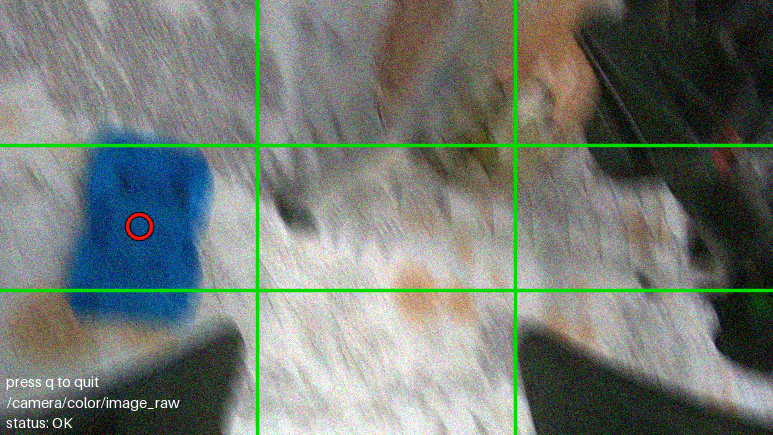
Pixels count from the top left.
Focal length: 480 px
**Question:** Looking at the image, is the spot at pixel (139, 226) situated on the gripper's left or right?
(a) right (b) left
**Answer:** b

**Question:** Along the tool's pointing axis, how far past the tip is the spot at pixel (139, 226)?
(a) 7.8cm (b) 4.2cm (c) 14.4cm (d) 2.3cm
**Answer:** a

